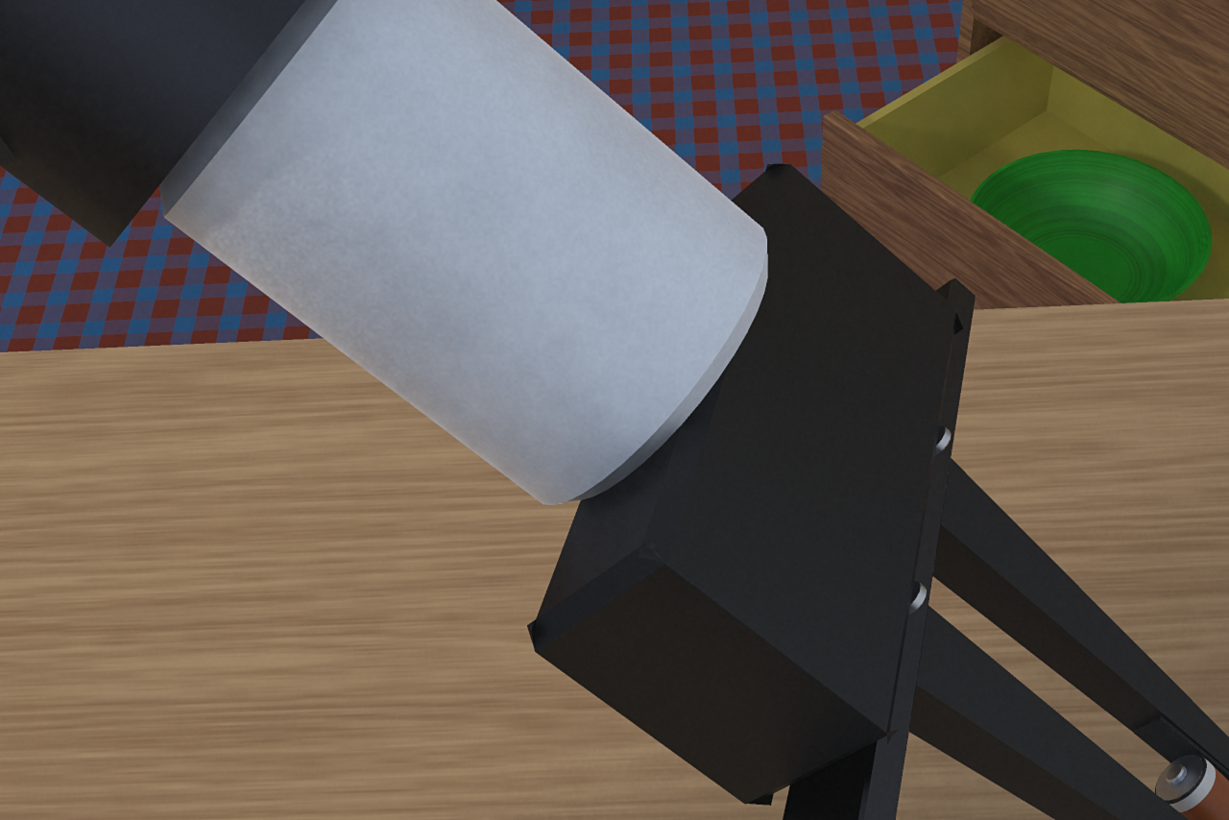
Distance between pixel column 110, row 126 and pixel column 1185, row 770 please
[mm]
197 mm

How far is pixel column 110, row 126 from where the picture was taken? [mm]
205 mm

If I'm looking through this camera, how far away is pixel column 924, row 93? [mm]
1360 mm

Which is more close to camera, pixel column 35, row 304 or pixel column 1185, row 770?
pixel column 1185, row 770

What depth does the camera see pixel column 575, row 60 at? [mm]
1849 mm

